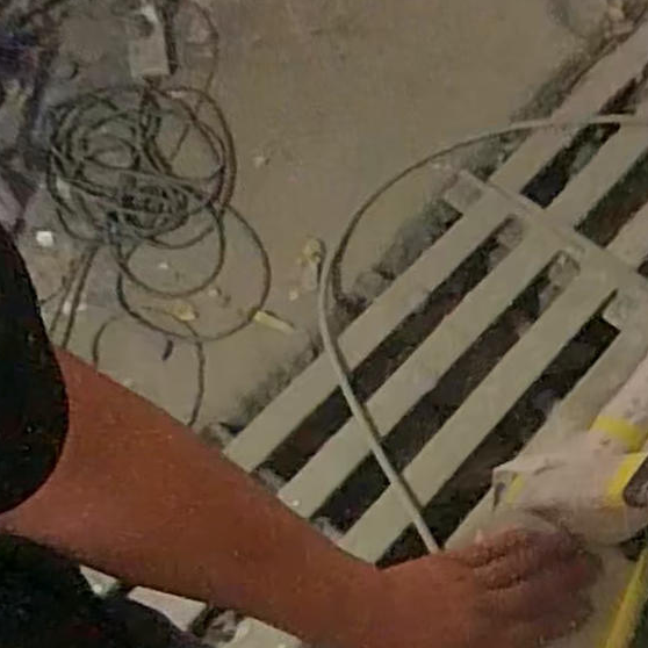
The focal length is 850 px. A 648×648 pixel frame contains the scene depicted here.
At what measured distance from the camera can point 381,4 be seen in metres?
1.941

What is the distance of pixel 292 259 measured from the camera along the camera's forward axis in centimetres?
166.7

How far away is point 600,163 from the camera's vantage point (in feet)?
5.498

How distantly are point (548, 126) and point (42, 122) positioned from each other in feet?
3.372

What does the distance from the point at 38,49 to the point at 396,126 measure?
74.8 centimetres

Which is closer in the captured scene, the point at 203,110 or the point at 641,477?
the point at 641,477

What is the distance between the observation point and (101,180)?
5.907ft

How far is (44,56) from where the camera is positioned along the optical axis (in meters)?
1.883

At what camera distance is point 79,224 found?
176.7cm

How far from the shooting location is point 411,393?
4.978ft

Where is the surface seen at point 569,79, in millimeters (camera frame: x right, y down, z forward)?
(512, -506, 1742)

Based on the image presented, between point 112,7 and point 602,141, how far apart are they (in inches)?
41.85

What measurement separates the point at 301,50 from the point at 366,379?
2.649ft

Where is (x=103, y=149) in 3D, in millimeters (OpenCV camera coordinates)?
(-436, -350, 1823)

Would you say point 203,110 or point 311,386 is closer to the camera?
point 311,386

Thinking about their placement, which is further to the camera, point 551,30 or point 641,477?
point 551,30

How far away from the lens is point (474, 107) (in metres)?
1.799

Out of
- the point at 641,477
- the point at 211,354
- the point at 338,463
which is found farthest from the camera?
the point at 211,354

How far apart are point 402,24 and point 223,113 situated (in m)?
0.452

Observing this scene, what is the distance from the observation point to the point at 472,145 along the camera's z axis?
1753 mm

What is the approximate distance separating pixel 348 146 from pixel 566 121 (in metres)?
0.453

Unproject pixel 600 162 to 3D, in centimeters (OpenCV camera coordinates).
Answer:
(55.9, -32.6, 167.5)

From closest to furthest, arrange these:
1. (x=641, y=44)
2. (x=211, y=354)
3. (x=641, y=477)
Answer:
(x=641, y=477) → (x=211, y=354) → (x=641, y=44)
